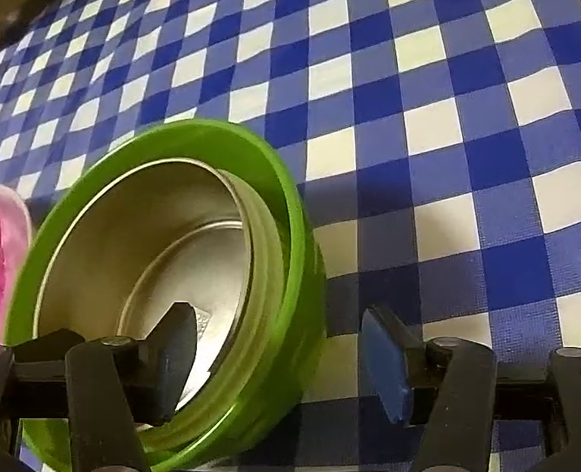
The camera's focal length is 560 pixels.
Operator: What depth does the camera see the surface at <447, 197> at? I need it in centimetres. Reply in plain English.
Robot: Around 25.0 cm.
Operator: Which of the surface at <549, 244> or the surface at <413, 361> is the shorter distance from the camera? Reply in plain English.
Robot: Looks like the surface at <413, 361>.
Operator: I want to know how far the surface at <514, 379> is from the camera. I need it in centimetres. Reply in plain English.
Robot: The camera is 8.9 cm from the surface at <514, 379>.
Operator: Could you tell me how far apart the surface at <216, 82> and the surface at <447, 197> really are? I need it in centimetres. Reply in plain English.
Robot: They're about 19.2 cm apart.
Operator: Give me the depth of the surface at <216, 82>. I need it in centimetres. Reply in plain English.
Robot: About 37.1 cm.
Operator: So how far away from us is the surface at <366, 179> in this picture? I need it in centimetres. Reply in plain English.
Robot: About 27.7 cm.
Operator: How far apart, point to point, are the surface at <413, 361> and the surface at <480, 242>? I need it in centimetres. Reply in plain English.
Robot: It comes to 14.6 cm.
